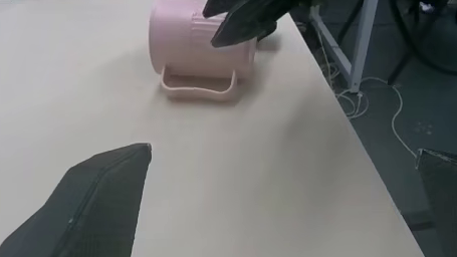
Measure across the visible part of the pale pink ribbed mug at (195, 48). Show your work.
True span ≈ 10.5 cm
Endpoints: (149, 45), (254, 54)
Span in pixels = √((254 − 149)² + (54 − 45)²) = 105 px
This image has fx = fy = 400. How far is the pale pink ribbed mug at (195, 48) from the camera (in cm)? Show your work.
Distance = focal length × true span ÷ span in pixels = 400 × 10.5 ÷ 105 = 40.0 cm
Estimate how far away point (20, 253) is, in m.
0.059
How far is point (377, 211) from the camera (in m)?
0.300
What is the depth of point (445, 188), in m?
0.088
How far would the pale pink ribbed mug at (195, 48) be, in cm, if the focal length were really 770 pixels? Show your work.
Distance = focal length × true span ÷ span in pixels = 770 × 10.5 ÷ 105 = 77.0 cm
